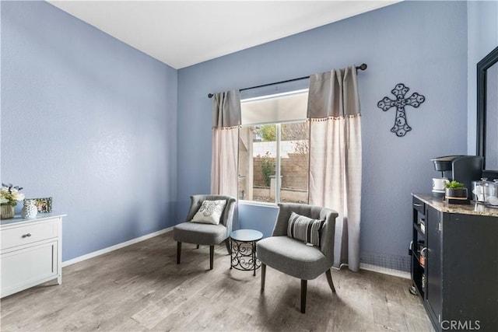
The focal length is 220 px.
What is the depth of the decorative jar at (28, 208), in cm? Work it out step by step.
Opposite edges: (29, 199), (29, 218)
Real size: about 18.7 cm
Size in pixels = 218 - 199 = 19 px
Distance = focal length * real size / size in pixels = 220 * 18.7 / 19 = 216.5 cm
